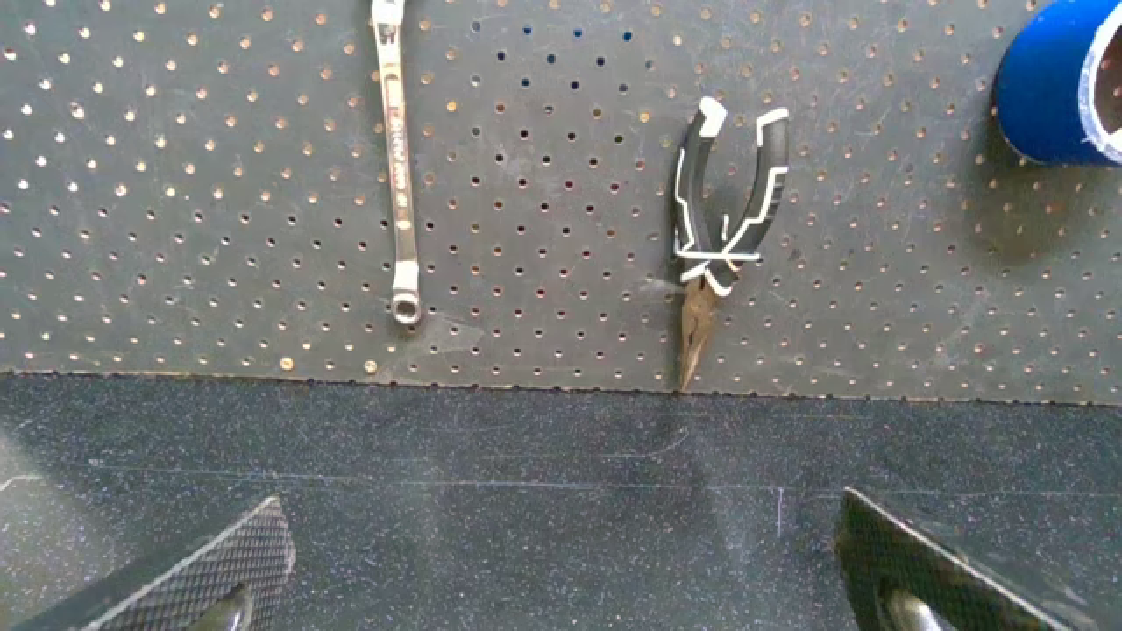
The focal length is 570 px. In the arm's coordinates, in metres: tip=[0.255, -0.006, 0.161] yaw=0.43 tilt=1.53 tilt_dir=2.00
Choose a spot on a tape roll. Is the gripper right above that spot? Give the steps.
Tape roll: pixel (1061, 79)
Where the gripper would land: below the picture
Offset right in the picture ≈ 0.224 m
Offset up in the picture ≈ 0.238 m
Picture right, in the arm's axes = (cos(yaw), sin(yaw)) = (cos(0.43), sin(0.43)) = (0.909, 0.417)
Picture up, in the arm's axes = (-sin(yaw), cos(yaw)) = (-0.417, 0.909)
Move = offset right · picture right + offset up · picture up = 0.224 · (0.909, 0.417) + 0.238 · (-0.417, 0.909) = (0.104, 0.310) m
New position = tip + move = (0.255, -0.006) + (0.104, 0.310) = (0.359, 0.304) m
Length of the move = √(0.104² + 0.310²) = 0.327 m
Lined up (within 0.02 m)? 0.327 ≥ 0.02, so no
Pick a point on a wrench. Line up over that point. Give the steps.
Wrench: pixel (402, 167)
Where the gripper would land: below the picture
Offset right in the picture ≈ -0.092 m
Offset up in the picture ≈ 0.228 m
Picture right, in the arm's axes = (cos(yaw), sin(yaw)) = (cos(0.43), sin(0.43)) = (0.909, 0.417)
Picture up, in the arm's axes = (-sin(yaw), cos(yaw)) = (-0.417, 0.909)
Move = offset right · picture right + offset up · picture up = -0.092 · (0.909, 0.417) + 0.228 · (-0.417, 0.909) = (-0.179, 0.169) m
New position = tip + move = (0.255, -0.006) + (-0.179, 0.169) = (0.076, 0.163) m
Length of the move = √((-0.179)² + 0.169²) = 0.246 m
Lined up to begin with (within 0.02 m)? 0.246 ≥ 0.02, so no
